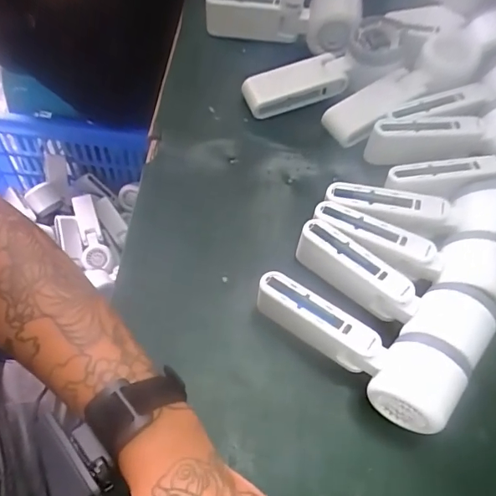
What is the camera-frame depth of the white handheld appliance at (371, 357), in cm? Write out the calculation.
Opposite edges: (256, 300), (454, 409)
Physical size across the view: about 17.2 cm
Size in the image = sqrt((454 - 256)^2 + (409 - 300)^2) = 226 px
Focal length: about 480 px
Distance = focal length * physical size / size in the image = 480 * 17.2 / 226 = 36.5 cm
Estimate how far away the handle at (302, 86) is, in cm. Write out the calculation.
Opposite edges: (245, 100), (351, 66)
Physical size across the view: about 11.0 cm
Size in the image = sqrt((351 - 245)^2 + (100 - 66)^2) = 111 px
Distance = focal length * physical size / size in the image = 480 * 11.0 / 111 = 47.6 cm
